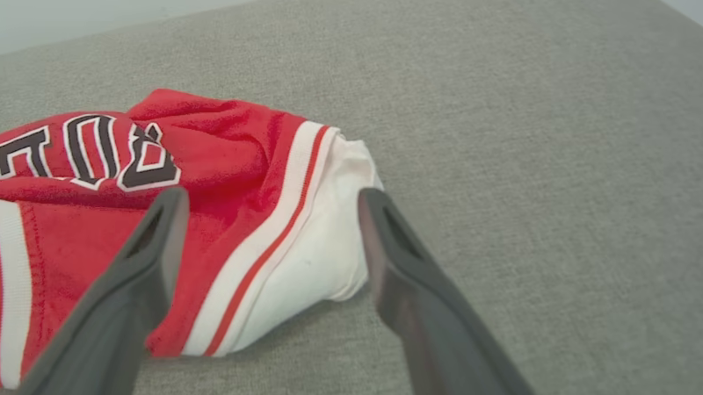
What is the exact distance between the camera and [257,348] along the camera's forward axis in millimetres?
182

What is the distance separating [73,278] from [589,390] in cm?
19.8

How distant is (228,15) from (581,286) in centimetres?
35.4

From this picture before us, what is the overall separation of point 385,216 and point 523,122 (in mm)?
190

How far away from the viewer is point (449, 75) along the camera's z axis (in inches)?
11.59

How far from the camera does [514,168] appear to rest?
241 mm

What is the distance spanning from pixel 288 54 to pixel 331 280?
0.202m

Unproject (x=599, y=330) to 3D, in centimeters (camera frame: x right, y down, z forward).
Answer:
(9.6, 5.2, 19.0)

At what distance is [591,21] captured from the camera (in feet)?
1.112

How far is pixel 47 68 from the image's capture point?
1.126 feet

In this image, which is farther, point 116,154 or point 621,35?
point 621,35

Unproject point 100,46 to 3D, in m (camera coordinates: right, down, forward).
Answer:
(-0.236, -0.144, 0.365)

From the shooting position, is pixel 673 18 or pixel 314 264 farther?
pixel 673 18

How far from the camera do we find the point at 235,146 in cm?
20.2

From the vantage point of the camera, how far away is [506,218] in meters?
0.221

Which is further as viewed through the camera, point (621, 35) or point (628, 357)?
point (621, 35)

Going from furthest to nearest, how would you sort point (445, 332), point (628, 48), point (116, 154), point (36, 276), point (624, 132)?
point (628, 48)
point (624, 132)
point (116, 154)
point (36, 276)
point (445, 332)

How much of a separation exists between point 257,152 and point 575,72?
8.45 inches

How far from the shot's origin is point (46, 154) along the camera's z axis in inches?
7.05

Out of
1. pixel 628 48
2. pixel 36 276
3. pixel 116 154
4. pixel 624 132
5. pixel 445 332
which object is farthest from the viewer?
pixel 628 48

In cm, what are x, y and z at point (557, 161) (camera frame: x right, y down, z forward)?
(10.5, -2.0, 24.4)

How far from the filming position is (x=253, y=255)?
173 mm

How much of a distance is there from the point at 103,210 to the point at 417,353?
145 millimetres
